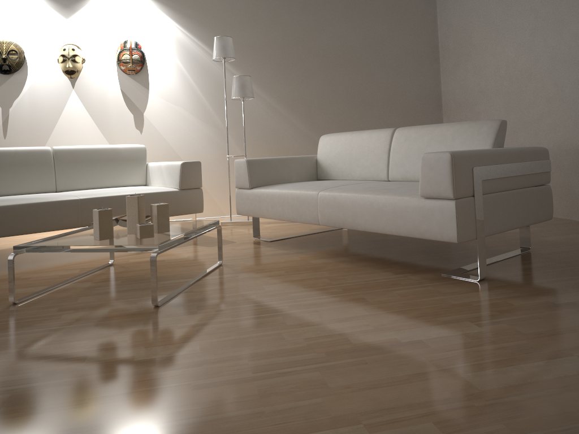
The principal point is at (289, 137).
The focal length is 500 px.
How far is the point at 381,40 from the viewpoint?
535 centimetres

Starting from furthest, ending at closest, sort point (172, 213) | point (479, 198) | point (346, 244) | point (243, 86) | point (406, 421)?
point (243, 86)
point (172, 213)
point (346, 244)
point (479, 198)
point (406, 421)

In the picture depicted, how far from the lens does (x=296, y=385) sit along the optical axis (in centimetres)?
129

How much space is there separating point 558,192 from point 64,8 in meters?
4.59

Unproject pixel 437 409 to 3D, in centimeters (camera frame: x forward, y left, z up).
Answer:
(114, -34, -62)

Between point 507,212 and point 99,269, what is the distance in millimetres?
2175

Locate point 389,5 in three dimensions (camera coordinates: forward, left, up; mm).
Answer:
(5395, -1087, 1438)

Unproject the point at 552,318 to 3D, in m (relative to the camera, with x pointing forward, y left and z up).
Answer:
(1.69, -0.89, -0.62)

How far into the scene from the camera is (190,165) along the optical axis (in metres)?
3.67

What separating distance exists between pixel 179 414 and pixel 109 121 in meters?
3.89

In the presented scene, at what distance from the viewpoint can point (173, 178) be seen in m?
3.68

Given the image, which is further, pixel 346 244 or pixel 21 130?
pixel 21 130

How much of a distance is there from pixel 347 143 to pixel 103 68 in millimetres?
2573

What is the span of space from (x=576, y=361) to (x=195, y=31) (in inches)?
169

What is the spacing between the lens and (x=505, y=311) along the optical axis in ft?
5.83

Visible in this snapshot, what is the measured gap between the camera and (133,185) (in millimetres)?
4012

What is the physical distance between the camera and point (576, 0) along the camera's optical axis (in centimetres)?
363

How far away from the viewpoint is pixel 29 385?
136cm

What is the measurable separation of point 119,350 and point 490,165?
1713 mm

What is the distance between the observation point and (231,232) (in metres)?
3.91

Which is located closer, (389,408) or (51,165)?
(389,408)

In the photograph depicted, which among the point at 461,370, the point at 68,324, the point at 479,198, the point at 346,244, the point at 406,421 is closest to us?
the point at 406,421

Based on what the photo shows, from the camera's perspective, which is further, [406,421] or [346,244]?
[346,244]
